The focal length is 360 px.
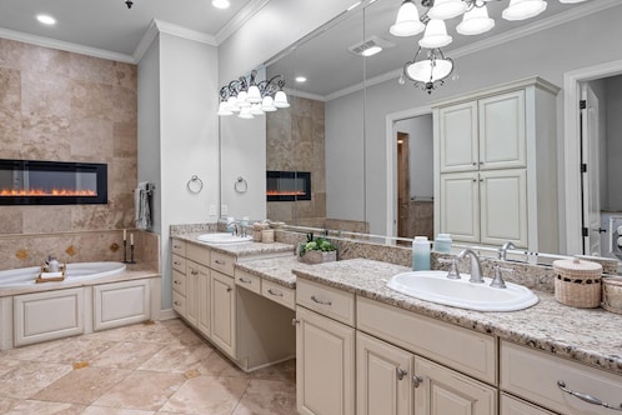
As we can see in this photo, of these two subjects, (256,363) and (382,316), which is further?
(256,363)

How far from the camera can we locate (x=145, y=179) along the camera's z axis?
13.5 feet

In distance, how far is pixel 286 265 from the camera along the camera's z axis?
95.7 inches

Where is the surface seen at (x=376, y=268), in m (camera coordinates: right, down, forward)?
(0.35, 0.32, 1.96)

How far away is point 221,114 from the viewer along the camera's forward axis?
3.59m

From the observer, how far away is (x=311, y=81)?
2746mm

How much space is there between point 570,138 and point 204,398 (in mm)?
2425

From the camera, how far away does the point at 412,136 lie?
2068 mm

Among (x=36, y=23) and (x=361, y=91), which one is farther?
(x=36, y=23)

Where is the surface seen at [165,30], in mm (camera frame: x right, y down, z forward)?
(-1473, -1790, 3537)

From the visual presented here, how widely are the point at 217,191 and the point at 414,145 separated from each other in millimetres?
2478

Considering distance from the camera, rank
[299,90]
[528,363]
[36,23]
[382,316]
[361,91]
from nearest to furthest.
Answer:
[528,363]
[382,316]
[361,91]
[299,90]
[36,23]

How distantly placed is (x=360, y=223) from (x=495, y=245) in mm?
895

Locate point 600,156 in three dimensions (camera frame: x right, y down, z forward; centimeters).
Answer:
(110, -20, 140)

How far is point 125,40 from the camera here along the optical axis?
12.8 feet

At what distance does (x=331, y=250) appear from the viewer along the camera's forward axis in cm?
239

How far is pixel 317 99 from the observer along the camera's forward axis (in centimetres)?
273

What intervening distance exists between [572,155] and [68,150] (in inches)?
183

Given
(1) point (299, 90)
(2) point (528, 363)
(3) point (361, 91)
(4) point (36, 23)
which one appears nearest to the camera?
(2) point (528, 363)

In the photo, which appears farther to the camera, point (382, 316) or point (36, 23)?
point (36, 23)

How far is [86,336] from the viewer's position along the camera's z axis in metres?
3.27

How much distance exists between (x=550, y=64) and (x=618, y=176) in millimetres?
520

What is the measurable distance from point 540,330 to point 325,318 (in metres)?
0.89
